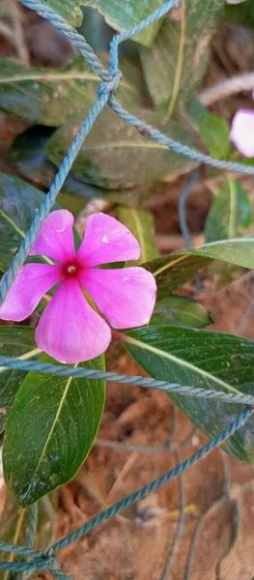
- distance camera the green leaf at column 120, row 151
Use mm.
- 299 millimetres
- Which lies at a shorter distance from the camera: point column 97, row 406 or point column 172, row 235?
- Point column 97, row 406
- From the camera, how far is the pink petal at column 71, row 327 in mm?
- 215 millimetres
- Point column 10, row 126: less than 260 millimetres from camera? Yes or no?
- No
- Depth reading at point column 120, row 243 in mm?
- 221 millimetres
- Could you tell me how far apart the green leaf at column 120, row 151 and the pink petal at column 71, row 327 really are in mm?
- 105 millimetres
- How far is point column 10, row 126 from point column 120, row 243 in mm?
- 152 millimetres
